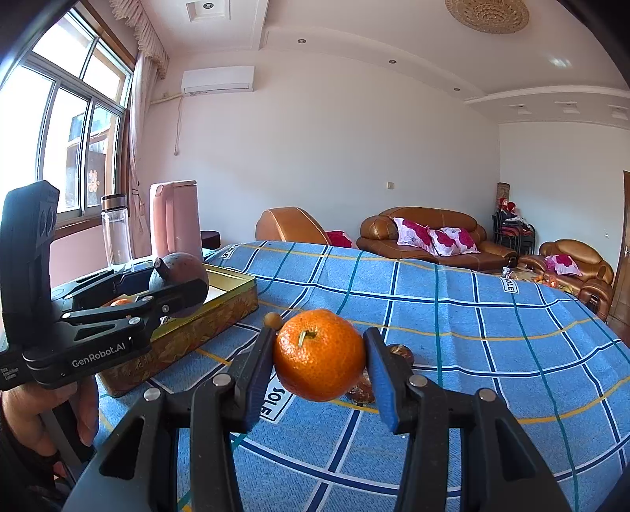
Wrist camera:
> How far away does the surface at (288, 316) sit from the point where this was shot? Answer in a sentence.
Looking through the camera, the surface at (288, 316) is about 36.7 cm away.
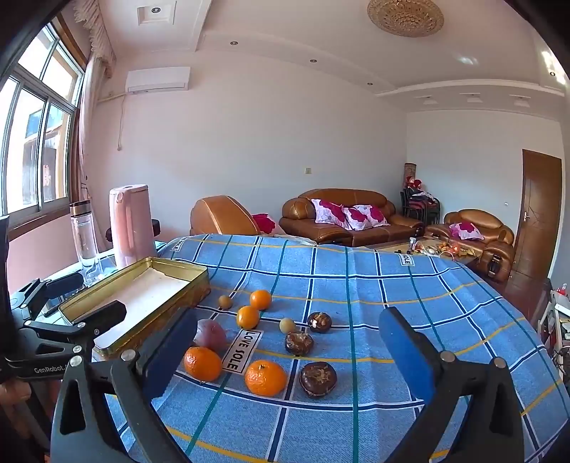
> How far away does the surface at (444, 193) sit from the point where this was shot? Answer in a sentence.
Looking through the camera, the surface at (444, 193) is about 328.2 cm away.
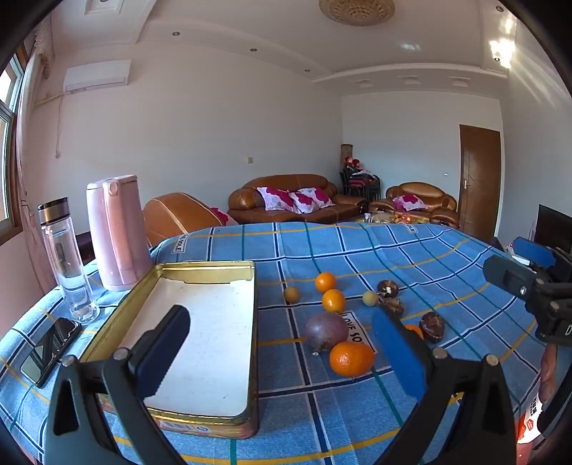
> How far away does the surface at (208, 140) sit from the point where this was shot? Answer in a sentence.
Looking through the camera, the surface at (208, 140) is about 243.4 cm away.
